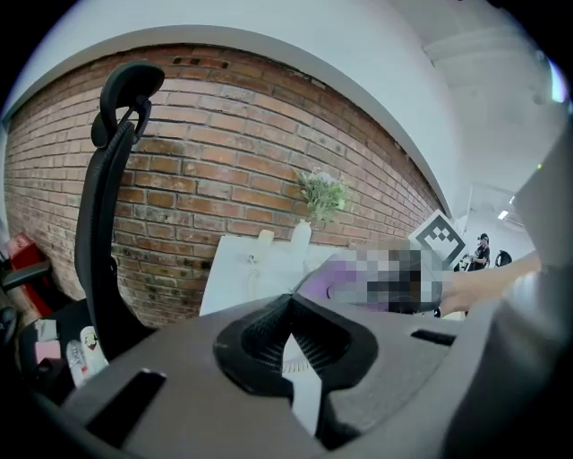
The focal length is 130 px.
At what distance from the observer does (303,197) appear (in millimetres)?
538

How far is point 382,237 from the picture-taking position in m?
0.829

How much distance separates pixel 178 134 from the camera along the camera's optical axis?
12.40 inches

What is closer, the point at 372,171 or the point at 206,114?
the point at 206,114

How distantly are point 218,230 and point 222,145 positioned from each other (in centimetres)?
29.7

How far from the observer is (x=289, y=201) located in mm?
522

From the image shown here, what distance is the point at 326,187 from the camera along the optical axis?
420 millimetres

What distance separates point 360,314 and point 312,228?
53.8cm

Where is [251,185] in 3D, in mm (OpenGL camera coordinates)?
(-130, 155, -455)

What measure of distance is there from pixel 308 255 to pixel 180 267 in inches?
20.36

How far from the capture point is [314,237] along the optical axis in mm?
619

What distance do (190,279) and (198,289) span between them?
0.061 meters

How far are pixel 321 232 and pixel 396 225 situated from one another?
2.270 ft

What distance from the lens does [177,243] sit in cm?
42.2

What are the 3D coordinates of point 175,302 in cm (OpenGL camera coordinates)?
(-53.6, -34.9, -48.4)

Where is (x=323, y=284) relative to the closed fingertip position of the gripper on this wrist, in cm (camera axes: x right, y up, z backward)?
(4.5, -3.0, -8.0)

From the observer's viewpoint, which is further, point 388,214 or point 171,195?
point 388,214

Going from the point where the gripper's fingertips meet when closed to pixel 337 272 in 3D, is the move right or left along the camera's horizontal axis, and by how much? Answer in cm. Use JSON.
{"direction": "right", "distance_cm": 6.3}

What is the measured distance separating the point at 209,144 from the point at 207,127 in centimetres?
6.0

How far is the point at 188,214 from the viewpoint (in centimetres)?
41.0

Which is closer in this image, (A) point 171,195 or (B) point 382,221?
(A) point 171,195

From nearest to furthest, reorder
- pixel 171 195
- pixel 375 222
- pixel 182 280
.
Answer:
1. pixel 171 195
2. pixel 182 280
3. pixel 375 222

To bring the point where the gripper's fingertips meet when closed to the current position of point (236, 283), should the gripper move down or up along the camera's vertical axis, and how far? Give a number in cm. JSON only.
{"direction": "down", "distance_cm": 6.1}

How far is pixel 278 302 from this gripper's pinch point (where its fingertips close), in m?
0.022

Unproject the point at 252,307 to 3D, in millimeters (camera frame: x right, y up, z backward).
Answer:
(-24, -52, -80)

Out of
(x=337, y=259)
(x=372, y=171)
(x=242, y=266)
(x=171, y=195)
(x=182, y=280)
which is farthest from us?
(x=372, y=171)

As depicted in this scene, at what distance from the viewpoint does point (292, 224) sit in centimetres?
55.9
